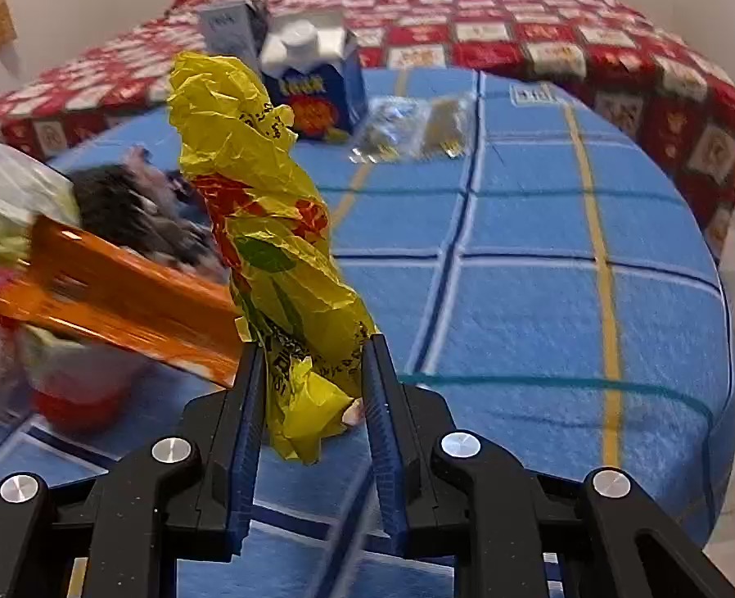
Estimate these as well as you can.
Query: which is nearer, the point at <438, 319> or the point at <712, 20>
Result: The point at <438, 319> is in front.
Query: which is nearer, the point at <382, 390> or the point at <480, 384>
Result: The point at <382, 390> is in front.
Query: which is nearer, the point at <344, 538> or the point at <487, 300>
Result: The point at <344, 538> is in front.
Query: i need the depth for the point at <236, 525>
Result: I'd say 6.8 centimeters.
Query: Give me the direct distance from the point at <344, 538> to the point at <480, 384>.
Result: 8.0 centimeters or so.
